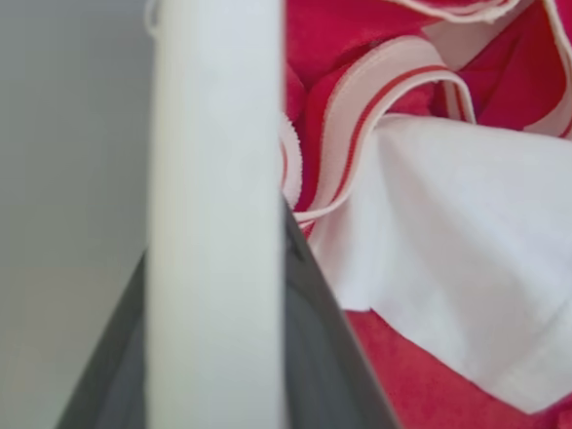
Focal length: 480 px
1. From where this photo was taken, how far away is the spot at (488, 89)?
7.4in
2. Tell me: the spot at (344, 20) or the spot at (405, 322), which is nearer the camera?
The spot at (344, 20)
3. Guess how far the spot at (397, 155) is from the lens.
6.2in
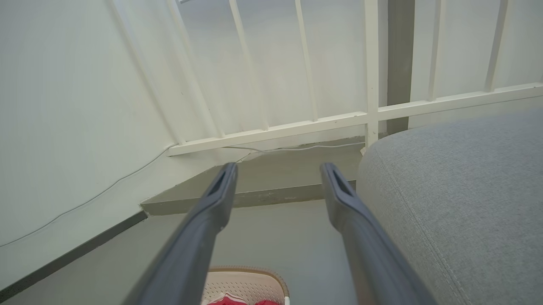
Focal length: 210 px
4. From where this photo was taken, how far away is the spot at (336, 106)?
38.3in
5. Tell me: the spot at (411, 210) or the spot at (113, 144), which is nearer the camera?
The spot at (411, 210)
6. Guess how far the spot at (336, 174) is from the lens.
3.8in
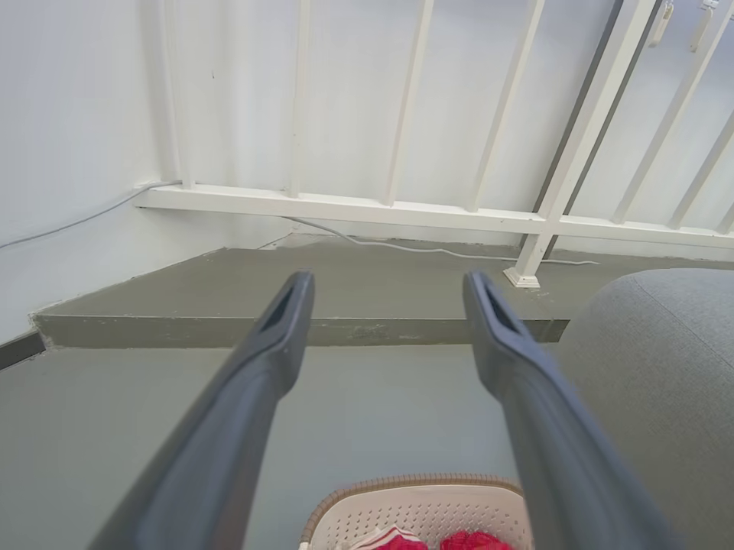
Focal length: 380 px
7. From where this photo was taken, how far away is the spot at (29, 195)?
20.3in
8. Tell me: the spot at (319, 125) or the spot at (96, 431), which is nearer the camera?
The spot at (96, 431)
9. Guess how far the spot at (383, 373) is from the lens.
28.2in
